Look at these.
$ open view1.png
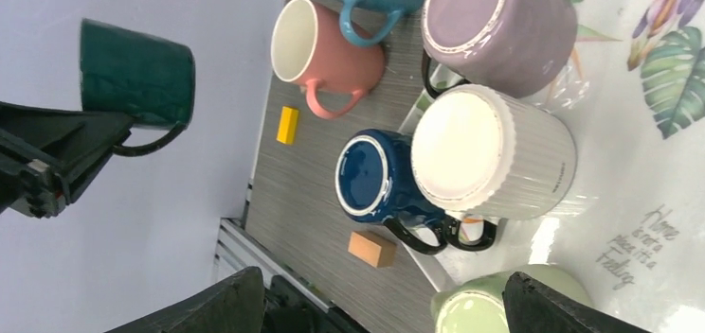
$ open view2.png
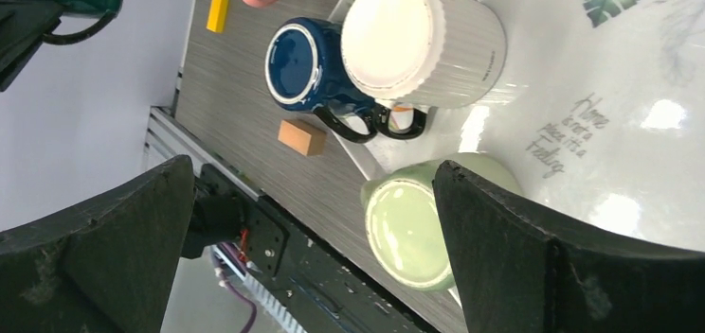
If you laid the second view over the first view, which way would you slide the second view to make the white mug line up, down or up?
down
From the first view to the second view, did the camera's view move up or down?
down
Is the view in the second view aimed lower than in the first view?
yes
